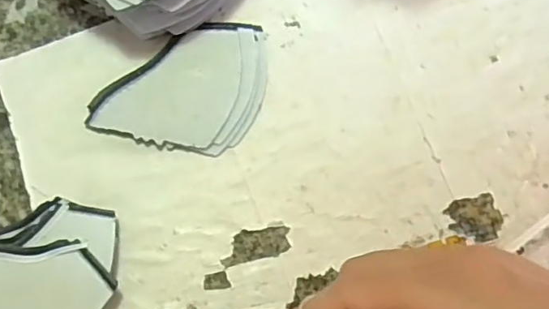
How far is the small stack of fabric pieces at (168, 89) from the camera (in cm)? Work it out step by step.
Endpoints: (91, 99), (263, 98)
True size ≈ 9.9 cm
Apparent size = √((263 - 91)² + (99 - 98)²) = 172 px
Focal length ≈ 560 px
Distance from the camera = focal length · true size / apparent size = 560 · 9.9 / 172 = 32.2 cm
